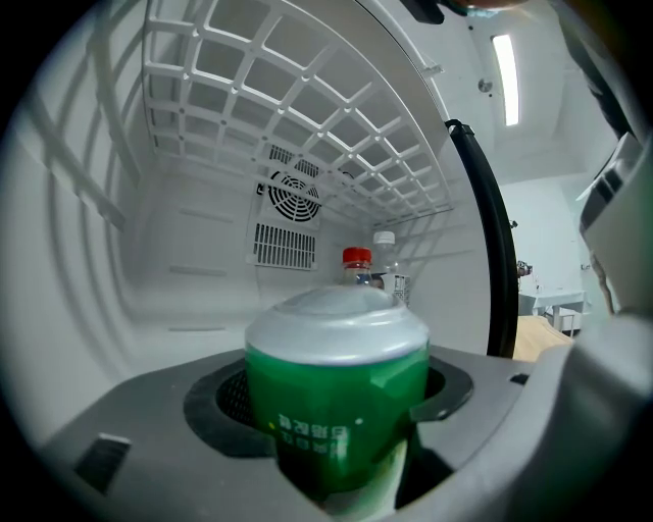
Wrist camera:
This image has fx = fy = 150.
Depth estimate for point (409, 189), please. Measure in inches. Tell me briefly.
9.7 in or so.
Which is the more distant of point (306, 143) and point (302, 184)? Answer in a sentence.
It would be point (302, 184).
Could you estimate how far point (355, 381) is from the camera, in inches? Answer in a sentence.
I'd say 1.9 in.
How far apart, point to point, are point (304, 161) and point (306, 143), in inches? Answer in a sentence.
The distance is about 5.2 in.
